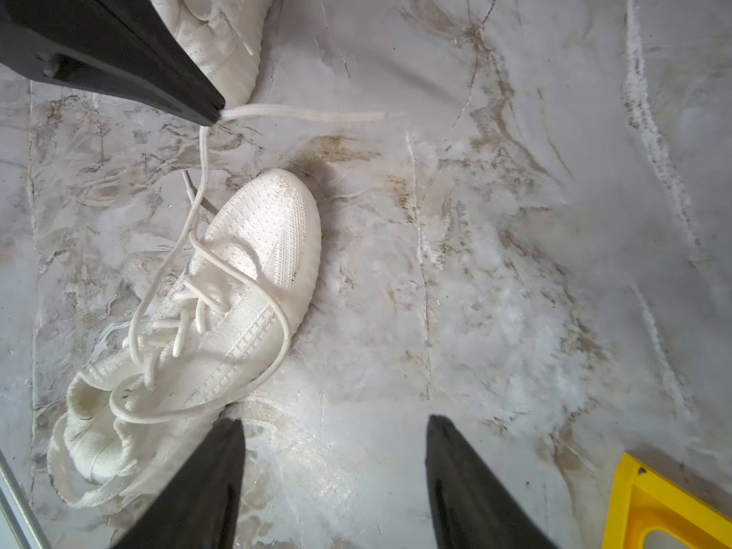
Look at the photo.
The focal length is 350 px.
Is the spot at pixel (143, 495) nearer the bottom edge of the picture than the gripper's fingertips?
yes

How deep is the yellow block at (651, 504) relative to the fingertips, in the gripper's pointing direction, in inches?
1.5 inches

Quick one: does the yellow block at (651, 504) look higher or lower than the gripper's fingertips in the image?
lower

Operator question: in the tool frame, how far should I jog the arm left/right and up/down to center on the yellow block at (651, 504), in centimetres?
15.6 centimetres to the right, then 10.0 centimetres down

